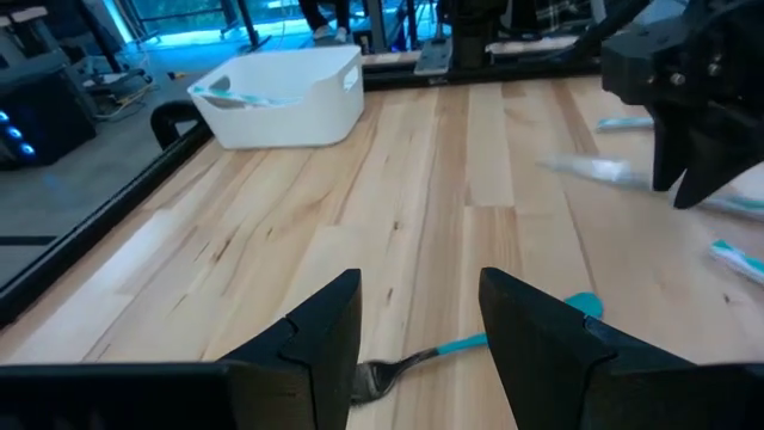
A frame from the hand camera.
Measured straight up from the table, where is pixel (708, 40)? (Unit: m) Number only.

0.137

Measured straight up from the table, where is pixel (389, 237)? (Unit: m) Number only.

0.000

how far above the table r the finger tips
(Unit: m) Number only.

0.135

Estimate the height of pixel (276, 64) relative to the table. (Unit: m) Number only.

0.071

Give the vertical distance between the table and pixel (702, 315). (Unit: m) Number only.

0.000

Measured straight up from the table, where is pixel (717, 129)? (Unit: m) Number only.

0.081

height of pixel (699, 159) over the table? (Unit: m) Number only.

0.053

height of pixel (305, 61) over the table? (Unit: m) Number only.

0.072

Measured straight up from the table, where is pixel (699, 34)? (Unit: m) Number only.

0.141

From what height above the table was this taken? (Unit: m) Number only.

0.219

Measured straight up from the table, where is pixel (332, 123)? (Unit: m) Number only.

0.027

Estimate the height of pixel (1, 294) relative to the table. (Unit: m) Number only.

0.018

